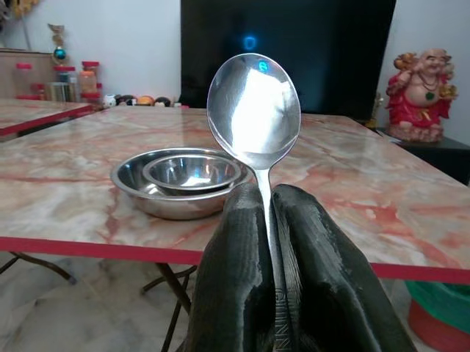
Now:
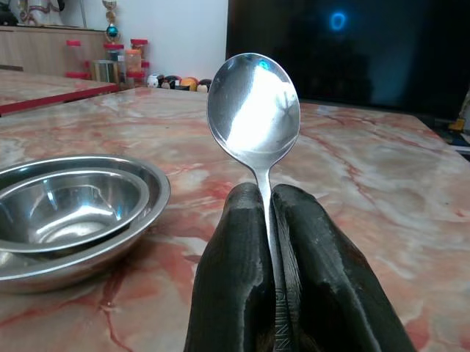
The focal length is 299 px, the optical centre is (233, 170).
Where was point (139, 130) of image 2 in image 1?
[158, 137]
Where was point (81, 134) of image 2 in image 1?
[115, 143]
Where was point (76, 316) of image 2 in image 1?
hidden
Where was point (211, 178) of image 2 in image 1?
hidden
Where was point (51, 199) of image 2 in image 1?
[173, 171]
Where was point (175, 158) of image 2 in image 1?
hidden
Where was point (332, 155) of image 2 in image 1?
[308, 143]
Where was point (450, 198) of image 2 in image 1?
[387, 159]
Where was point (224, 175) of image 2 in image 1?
hidden
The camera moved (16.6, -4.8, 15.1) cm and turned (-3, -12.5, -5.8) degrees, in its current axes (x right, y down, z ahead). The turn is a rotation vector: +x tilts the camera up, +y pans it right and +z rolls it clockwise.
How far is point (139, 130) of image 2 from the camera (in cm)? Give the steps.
Same point in image 1: (158, 137)
Lens distortion: small
Without the rotation = (158, 137) rotated by (3, 12.5, 5.8) degrees = (229, 118)
Shift in x = 229 - 139 = 90 px
Pixels from centre = 229 - 233 = -4 px
Depth = (focal length × move right - pixels from centre × move ahead) / shift = (299 × 16.6 - (-4) × 15.1) / 90 = (4963.4 - (-60.4)) / 90 = 5023.8 / 90 = 55.8 cm
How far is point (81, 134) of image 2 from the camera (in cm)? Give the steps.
Same point in image 1: (115, 143)
Lens distortion: small
Without the rotation = (115, 143) rotated by (3, 12.5, 5.8) degrees = (189, 121)
Shift in x = 189 - 81 = 108 px
Pixels from centre = 189 - 233 = -44 px
Depth = (focal length × move right - pixels from centre × move ahead) / shift = (299 × 16.6 - (-44) × 15.1) / 108 = (4963.4 - (-664.4)) / 108 = 5627.8 / 108 = 52.1 cm
